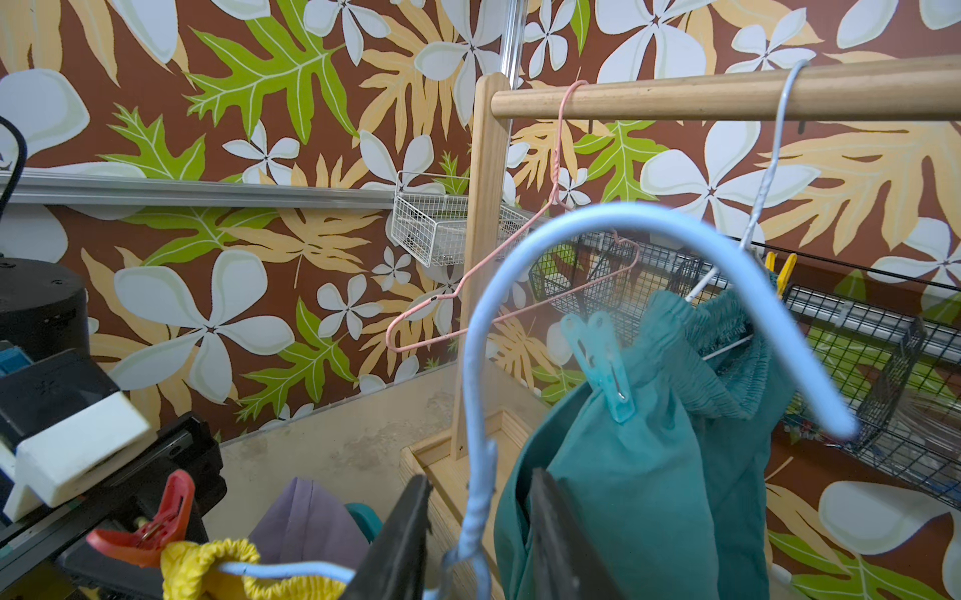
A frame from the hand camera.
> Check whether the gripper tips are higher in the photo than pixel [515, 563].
yes
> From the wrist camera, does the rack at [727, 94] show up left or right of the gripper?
right
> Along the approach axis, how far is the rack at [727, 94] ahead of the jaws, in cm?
20.8 cm
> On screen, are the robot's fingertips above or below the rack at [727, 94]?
below
